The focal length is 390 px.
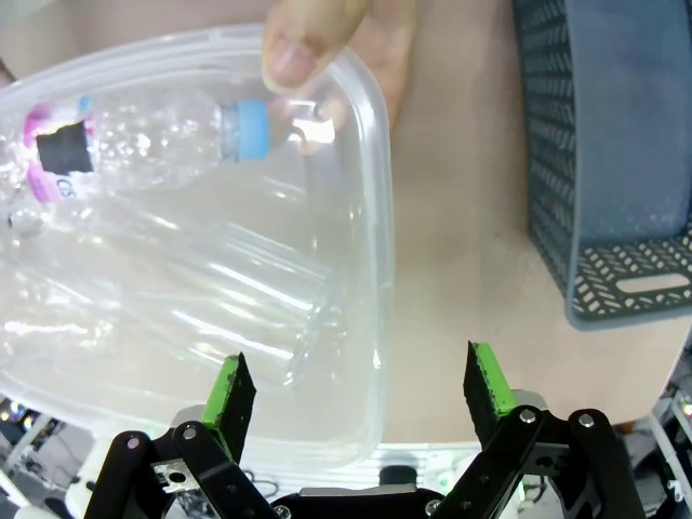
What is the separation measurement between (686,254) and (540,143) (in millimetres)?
215

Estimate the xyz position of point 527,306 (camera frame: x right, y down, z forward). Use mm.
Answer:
(185, 40, 373)

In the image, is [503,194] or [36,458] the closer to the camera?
[503,194]

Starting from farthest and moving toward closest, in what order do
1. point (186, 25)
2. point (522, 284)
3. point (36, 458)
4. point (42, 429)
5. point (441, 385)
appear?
point (36, 458) > point (42, 429) > point (441, 385) > point (522, 284) > point (186, 25)

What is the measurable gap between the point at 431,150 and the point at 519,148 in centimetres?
7.8

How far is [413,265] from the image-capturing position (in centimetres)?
36.6

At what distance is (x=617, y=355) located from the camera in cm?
39.0

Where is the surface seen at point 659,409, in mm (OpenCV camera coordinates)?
(1589, 721, 1448)

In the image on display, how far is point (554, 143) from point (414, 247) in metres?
0.16

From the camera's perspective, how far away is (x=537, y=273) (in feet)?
1.17

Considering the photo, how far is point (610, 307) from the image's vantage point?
0.25 metres

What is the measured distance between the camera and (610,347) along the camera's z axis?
38.5cm

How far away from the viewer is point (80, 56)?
0.979 feet

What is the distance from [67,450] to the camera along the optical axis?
218.9 cm

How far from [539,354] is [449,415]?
0.13 m

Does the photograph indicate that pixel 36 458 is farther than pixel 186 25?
Yes

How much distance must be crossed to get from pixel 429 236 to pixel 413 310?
0.265 feet

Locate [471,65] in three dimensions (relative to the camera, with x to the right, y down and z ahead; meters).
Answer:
(0.103, -0.166, 0.282)

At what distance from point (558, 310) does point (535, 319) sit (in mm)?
27

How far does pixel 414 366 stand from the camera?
418 millimetres

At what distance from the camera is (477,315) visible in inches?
15.05

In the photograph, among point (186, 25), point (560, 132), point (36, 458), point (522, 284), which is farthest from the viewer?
point (36, 458)
